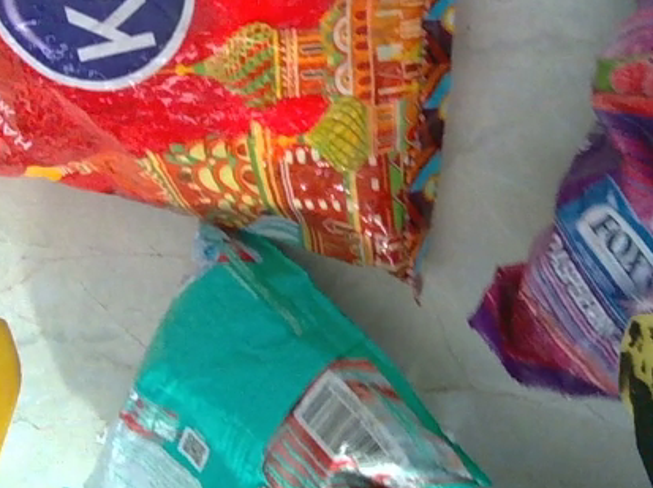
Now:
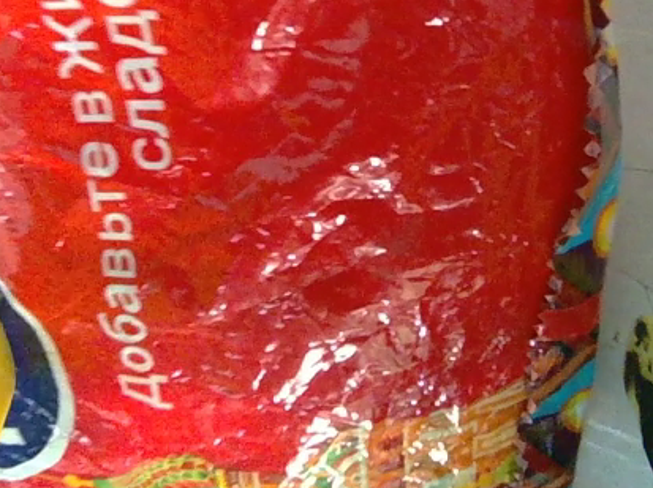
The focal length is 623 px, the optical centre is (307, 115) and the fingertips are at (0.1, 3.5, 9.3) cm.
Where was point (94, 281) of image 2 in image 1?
out of view
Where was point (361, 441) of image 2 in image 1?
[348, 6]
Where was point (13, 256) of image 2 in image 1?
out of view
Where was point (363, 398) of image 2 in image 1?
out of view
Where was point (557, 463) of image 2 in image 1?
[443, 51]
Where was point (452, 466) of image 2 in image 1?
[390, 40]
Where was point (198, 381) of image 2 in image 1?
out of view
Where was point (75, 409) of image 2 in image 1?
[194, 5]
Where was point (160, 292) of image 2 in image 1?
out of view
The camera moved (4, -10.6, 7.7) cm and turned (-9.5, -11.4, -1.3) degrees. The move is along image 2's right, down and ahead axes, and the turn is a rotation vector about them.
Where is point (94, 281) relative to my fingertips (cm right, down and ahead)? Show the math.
Match in image 1: out of view, so can't triangulate
Estimated depth ≈ 8.2 cm
Right of the camera = (x − centre x) × depth / focal length = (94 − 307) × 8.2 / 623 = -2.8 cm
Down from the camera = (y − centre y) × depth / focal length = (281 − 115) × 8.2 / 623 = 2.2 cm
From the fingertips = (right, down, depth) − fingertips = (-2.8, 2.2, 8.2) − (0.1, 3.5, 9.3) = (-2.9, -1.3, -1.1) cm
Would closing now pinch that exact spot? maybe
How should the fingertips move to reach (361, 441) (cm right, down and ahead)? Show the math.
Match in image 1: (348, 6)
Lens distortion: small
With the camera's turn undone = (348, 6) rotated by (9.5, 11.4, 1.3) degrees = (485, -108)
Parallax in y = -108 − 441 = -549 px
Pixels from centre = -108 − 115 = -223 px
Depth = (focal length × move down − pixels from centre × move ahead) / parallax = (623 × (-10.6) − (-223) × 7.7) / (-549) = (-6603.8 − (-1717.1)) / (-549) = -4886.7 / (-549) = 8.9 cm
Right of the camera = (x − centre x) × depth / focal length = (361 − 307) × 8.9 / 623 = 0.8 cm
Down from the camera = (y − centre y) × depth / focal length = (441 − 115) × 8.9 / 623 = 4.7 cm
From the fingertips = (right, down, depth) − fingertips = (0.8, 4.7, 8.9) − (0.1, 3.5, 9.3) = (0.7, 1.2, -0.4) cm
Would closing now pinch that exact spot? yes
